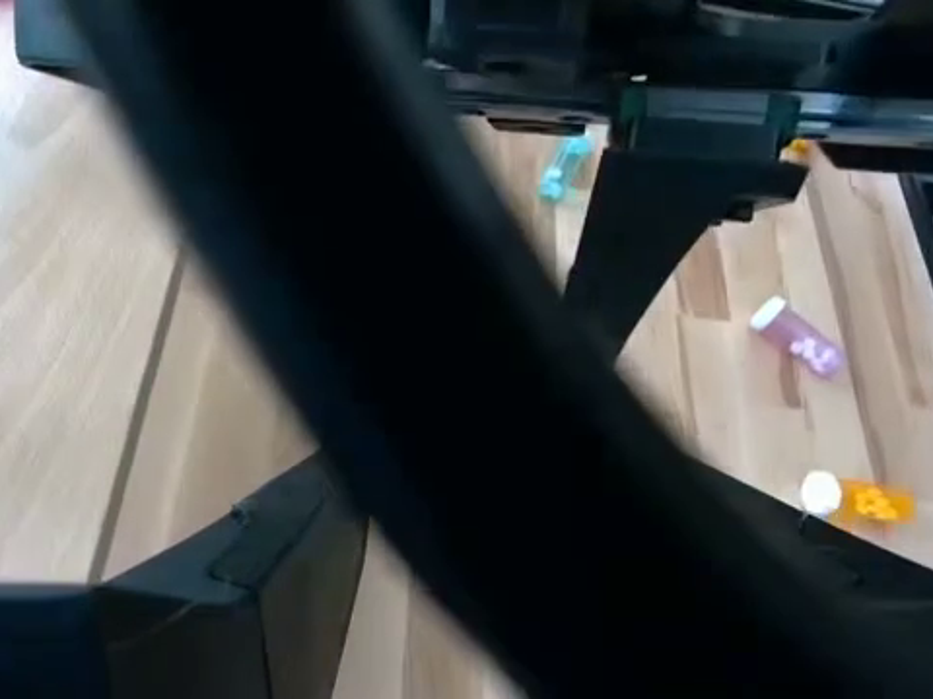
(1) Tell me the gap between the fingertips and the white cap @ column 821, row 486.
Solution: 381 mm
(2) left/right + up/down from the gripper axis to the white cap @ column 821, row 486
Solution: 229 mm to the right / 163 mm down
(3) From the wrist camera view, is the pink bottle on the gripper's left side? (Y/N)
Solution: N
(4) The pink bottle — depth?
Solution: 449 mm
